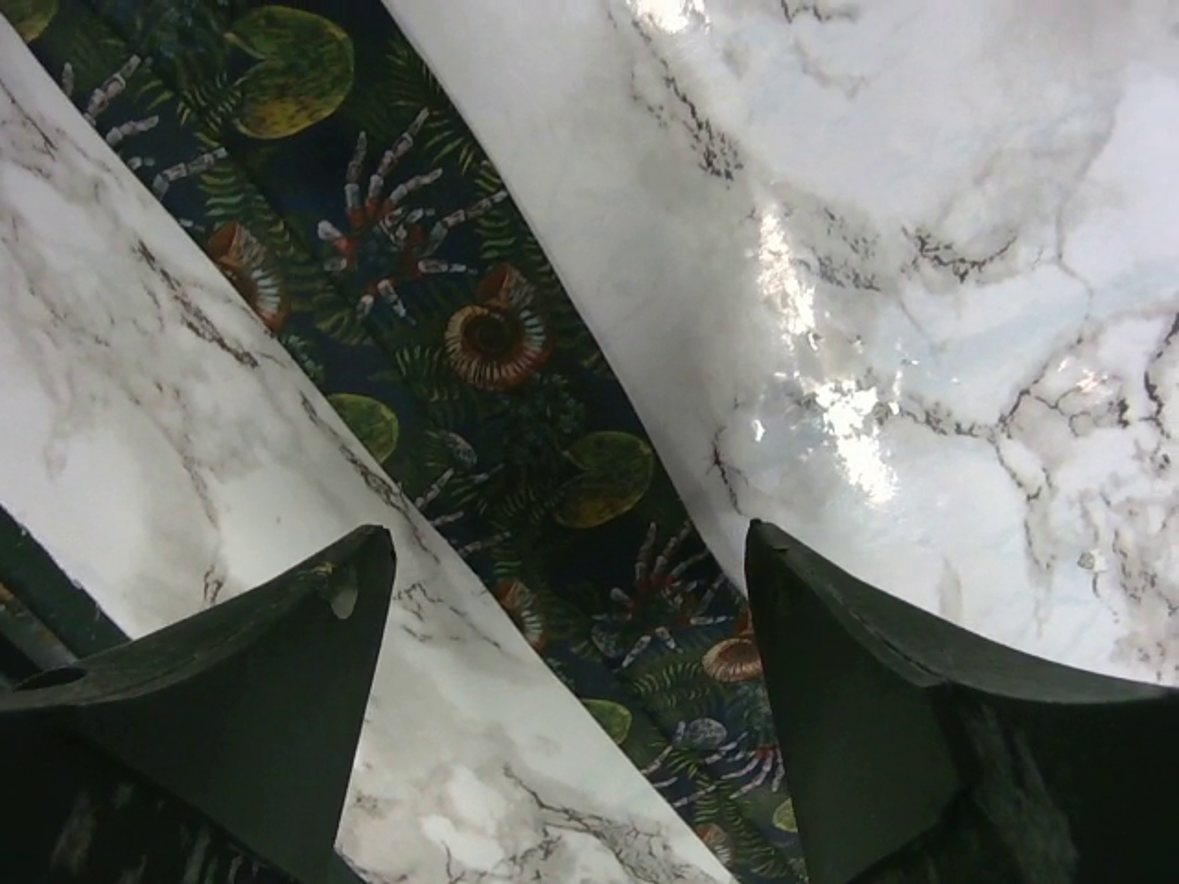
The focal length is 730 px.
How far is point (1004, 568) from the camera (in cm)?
16.8
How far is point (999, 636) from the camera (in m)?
0.18
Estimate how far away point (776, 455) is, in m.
0.15
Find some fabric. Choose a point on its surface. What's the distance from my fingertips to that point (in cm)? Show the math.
Where the fingertips would meet: at (564, 541), depth ~ 14.9 cm
Fabric: at (297, 137), depth ~ 12.6 cm
Forward = object depth - fingertip depth = 12.6 - 14.9 = -2.3 cm
Right of the fingertips ~ -4.6 cm
Down from the fingertips ~ -7.4 cm
Total distance = sqrt(forward**2 + right**2 + down**2) = sqrt((-2.3)**2 + (-4.6)**2 + (-7.4)**2) = 9.0 cm
